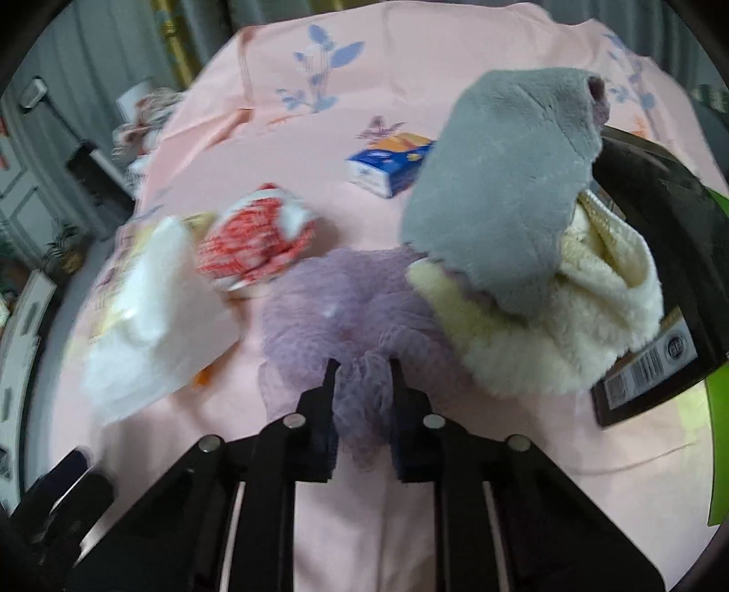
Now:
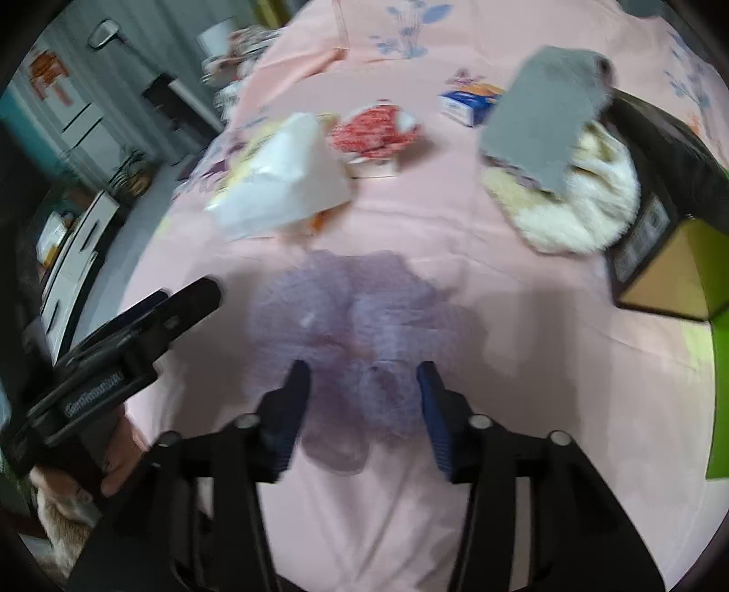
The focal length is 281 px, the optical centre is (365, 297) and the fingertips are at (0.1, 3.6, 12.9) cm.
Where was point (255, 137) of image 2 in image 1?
[133, 249]
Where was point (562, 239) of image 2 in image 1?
[534, 383]
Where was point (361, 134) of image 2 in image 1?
[233, 251]
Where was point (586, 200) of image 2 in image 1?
[572, 321]
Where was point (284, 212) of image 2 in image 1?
[152, 388]
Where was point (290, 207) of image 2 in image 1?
[157, 381]
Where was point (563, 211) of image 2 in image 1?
[536, 340]
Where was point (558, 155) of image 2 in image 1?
[532, 252]
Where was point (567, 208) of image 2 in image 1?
[541, 334]
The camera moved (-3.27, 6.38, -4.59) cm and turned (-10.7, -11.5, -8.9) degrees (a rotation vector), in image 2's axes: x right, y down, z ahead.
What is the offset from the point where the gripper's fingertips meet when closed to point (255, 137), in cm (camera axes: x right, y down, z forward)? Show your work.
Match in image 1: (133, 249)
Lens distortion: too large to triangulate
Depth ≈ 22.8 cm
Right of the camera ≈ -10.8 cm
Down from the camera ≈ -15.8 cm
Offset = (right, down, depth) - fingertips = (-10.8, -15.8, 22.8) - (0.1, 3.6, 12.9) = (-10.9, -19.4, 9.9) cm
Between the fingers? no
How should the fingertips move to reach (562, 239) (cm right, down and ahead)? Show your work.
Match in image 1: (534, 383)
Lens distortion: too large to triangulate
Depth ≈ 13.0 cm
Right of the camera ≈ 11.4 cm
Down from the camera ≈ -3.4 cm
Offset = (right, down, depth) - fingertips = (11.4, -3.4, 13.0) - (0.1, 3.6, 12.9) = (11.3, -7.0, 0.1) cm
Between the fingers? no
